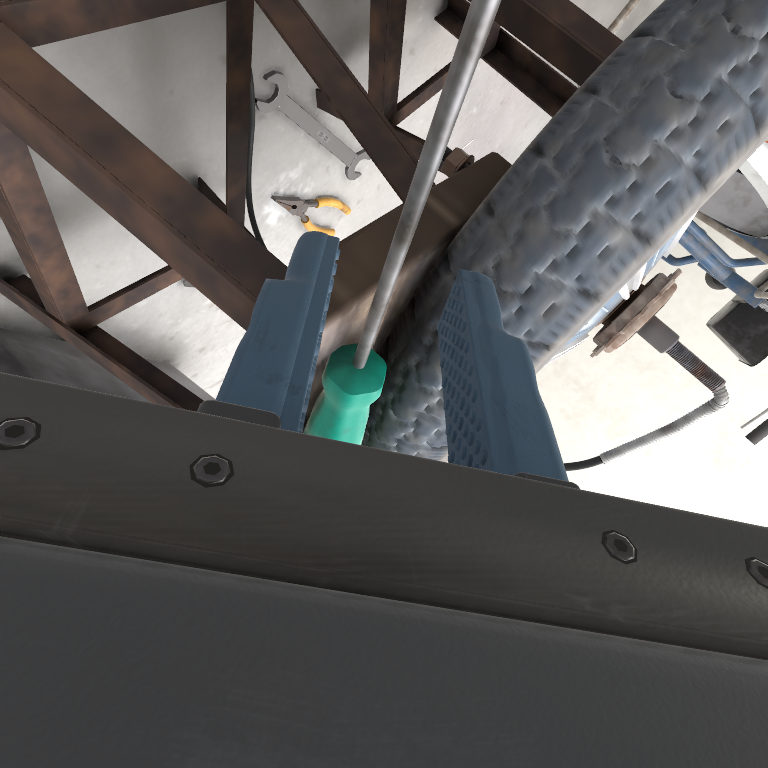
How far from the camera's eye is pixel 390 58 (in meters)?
0.471

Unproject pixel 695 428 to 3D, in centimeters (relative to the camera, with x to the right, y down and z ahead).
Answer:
(141.9, 20.3, 241.9)

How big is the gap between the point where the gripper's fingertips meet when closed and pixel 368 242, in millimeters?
60

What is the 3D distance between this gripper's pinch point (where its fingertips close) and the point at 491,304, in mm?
31

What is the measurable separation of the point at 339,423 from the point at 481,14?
0.161m

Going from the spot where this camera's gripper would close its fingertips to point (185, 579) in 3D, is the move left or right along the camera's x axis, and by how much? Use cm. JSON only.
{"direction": "left", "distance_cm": 2.1}

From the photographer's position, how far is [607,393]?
2.552 m

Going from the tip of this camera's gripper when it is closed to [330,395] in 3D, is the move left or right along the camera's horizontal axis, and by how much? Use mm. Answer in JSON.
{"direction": "left", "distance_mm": 24}

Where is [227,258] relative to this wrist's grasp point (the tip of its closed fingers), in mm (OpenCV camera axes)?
(-68, -24, 72)

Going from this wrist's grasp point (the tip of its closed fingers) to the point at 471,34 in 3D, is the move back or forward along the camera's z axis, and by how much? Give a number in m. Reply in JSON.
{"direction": "back", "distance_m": 0.048}

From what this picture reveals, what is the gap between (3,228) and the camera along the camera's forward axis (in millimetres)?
408

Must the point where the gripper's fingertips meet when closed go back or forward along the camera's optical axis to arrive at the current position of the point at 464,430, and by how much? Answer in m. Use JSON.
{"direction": "back", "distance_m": 0.042}

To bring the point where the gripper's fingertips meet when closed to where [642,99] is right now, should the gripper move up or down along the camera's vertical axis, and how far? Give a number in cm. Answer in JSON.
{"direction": "up", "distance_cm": 6.5}

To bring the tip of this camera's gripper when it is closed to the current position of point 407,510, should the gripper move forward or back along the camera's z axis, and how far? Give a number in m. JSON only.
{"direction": "back", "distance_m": 0.088}

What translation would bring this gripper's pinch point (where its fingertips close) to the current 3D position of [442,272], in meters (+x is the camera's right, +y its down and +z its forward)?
(0.021, -0.016, 0.063)

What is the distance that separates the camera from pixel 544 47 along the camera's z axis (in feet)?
1.204

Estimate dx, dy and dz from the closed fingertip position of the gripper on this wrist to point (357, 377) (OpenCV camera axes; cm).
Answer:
(-1.2, 2.6, 5.6)

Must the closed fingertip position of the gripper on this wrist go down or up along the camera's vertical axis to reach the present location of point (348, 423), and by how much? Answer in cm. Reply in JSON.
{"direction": "down", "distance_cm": 4.6}
